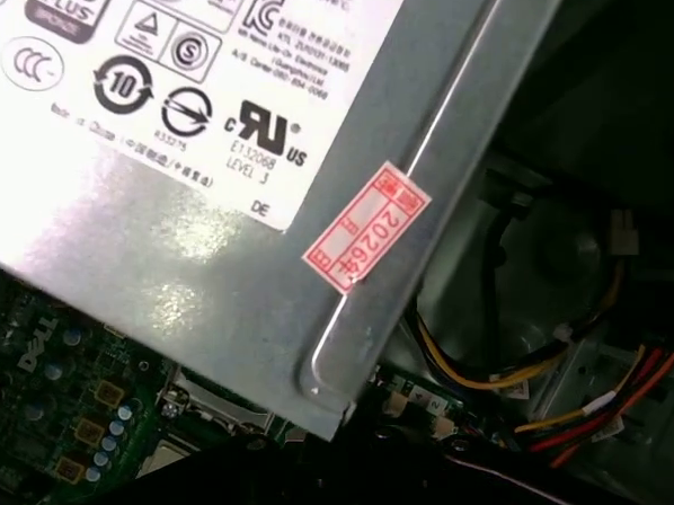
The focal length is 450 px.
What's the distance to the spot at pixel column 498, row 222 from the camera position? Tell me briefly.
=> Around 20.3 cm.
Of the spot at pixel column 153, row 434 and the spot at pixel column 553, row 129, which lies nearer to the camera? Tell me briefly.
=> The spot at pixel column 553, row 129 is closer.
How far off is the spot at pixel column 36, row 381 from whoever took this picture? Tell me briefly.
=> Estimated at 19.0 cm.
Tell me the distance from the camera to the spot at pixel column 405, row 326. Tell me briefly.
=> Somewhere near 18.2 cm.
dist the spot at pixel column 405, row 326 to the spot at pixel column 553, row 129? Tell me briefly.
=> About 9.2 cm.
